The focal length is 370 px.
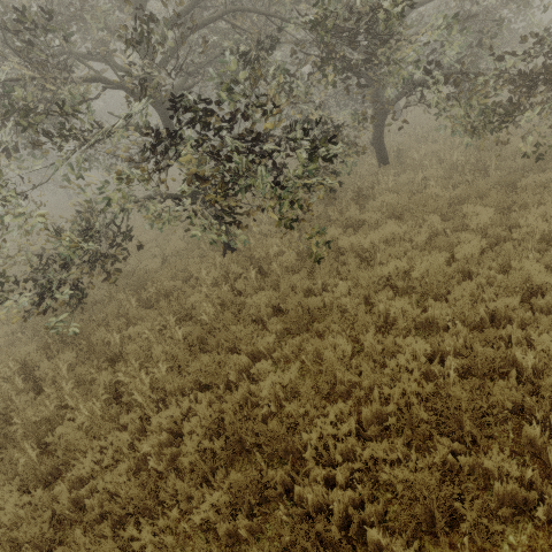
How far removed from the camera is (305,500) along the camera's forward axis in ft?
13.6

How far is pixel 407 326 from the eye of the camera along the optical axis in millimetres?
5859

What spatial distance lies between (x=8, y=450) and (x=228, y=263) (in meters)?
5.45

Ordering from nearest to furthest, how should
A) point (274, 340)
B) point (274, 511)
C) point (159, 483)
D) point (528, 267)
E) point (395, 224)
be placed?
point (274, 511)
point (159, 483)
point (528, 267)
point (274, 340)
point (395, 224)

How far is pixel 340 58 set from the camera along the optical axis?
316 inches

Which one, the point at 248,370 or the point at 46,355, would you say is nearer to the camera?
the point at 248,370

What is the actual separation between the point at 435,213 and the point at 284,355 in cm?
517

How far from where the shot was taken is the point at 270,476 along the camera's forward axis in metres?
4.51

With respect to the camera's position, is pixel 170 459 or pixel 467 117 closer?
pixel 170 459

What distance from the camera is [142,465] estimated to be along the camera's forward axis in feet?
18.0

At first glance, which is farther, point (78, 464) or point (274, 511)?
point (78, 464)

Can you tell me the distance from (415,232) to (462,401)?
5220mm

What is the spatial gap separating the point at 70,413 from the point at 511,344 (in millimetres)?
6810

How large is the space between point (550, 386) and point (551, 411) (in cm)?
32

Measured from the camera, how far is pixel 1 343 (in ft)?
33.2

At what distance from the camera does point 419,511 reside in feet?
11.9

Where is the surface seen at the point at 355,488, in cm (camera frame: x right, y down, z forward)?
(92, 239, 430)

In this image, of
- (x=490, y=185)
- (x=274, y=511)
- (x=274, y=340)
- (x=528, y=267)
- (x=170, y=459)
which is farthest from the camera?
(x=490, y=185)

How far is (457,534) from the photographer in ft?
11.9

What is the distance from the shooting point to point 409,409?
4.61 m

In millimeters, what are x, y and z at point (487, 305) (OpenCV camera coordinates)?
(3253, 436, 5546)

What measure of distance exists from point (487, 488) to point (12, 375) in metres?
8.23

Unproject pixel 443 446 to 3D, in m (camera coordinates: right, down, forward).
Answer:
(1.83, 1.84, 4.03)
